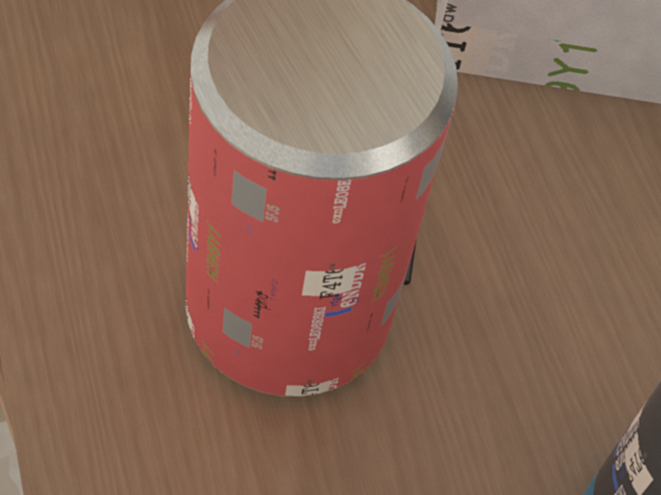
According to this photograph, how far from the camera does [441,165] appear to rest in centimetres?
45.3

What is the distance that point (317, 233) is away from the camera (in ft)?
1.041

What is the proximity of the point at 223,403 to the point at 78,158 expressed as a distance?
0.104 metres

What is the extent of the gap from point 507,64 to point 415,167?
174 millimetres

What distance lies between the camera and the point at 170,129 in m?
0.449

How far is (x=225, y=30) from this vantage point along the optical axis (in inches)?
12.36

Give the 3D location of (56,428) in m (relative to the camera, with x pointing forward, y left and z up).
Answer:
(0.383, 0.082, -0.054)

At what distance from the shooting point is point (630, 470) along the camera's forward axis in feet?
1.123

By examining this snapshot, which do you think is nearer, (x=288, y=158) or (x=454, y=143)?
(x=288, y=158)

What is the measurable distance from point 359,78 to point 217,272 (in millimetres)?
73

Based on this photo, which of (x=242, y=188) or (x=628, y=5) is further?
(x=628, y=5)

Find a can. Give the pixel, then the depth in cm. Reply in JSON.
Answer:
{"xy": [308, 182], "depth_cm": 30.0}

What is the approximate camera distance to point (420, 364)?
0.408 m

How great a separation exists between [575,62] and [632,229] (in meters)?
0.066

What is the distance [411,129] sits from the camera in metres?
0.303

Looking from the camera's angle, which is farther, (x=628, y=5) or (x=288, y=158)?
(x=628, y=5)

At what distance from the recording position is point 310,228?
315mm

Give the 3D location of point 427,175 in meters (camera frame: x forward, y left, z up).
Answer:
(0.321, -0.024, 0.018)
